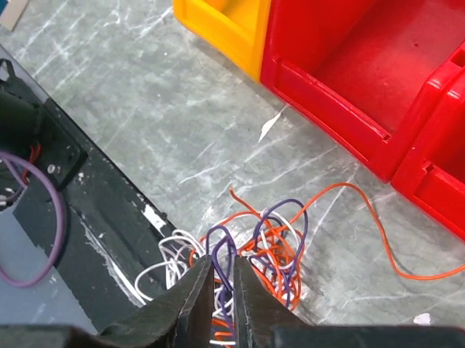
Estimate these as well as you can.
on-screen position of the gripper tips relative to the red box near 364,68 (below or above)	Below.
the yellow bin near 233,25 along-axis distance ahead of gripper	20.3 cm.
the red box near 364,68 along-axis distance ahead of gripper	17.2 cm.
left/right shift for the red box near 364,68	9.7 cm to the right.
